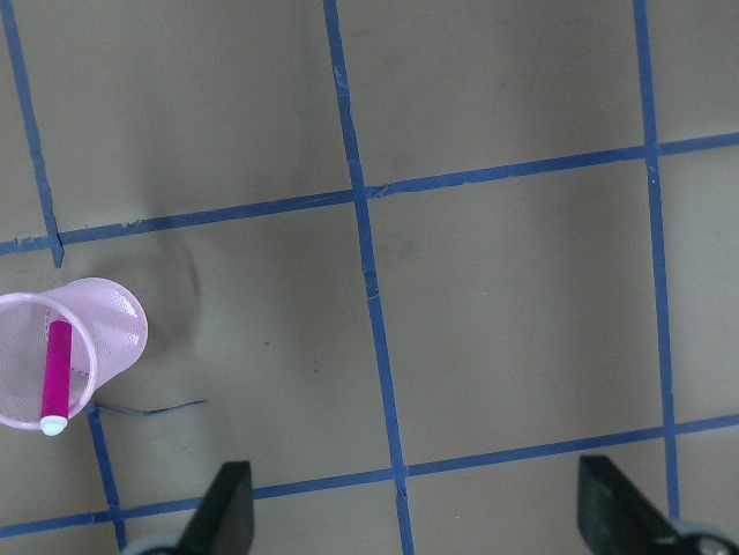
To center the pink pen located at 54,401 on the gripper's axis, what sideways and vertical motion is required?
21.4cm left, then 4.1cm down
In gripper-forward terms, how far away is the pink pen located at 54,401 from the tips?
About 17.7cm
